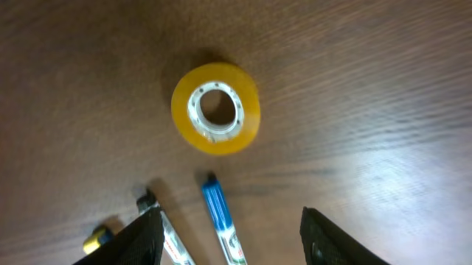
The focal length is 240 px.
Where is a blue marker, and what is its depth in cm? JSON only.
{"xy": [212, 191], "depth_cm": 17.2}
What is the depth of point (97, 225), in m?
0.210
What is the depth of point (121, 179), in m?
0.191
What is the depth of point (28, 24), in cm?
15.5
